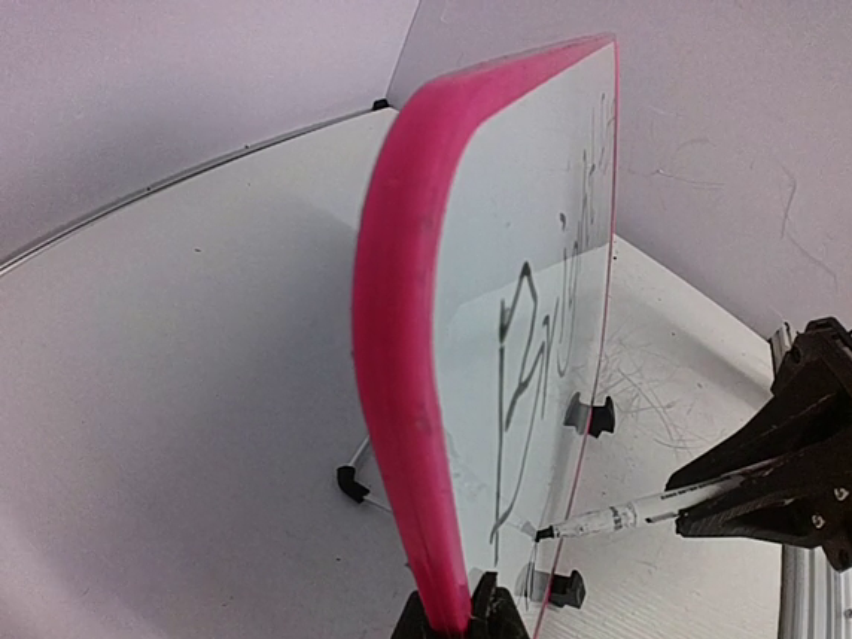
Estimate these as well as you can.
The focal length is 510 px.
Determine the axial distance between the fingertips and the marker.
That'd be 5.9 centimetres.
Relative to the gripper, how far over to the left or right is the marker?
Roughly 6.7 centimetres to the right.
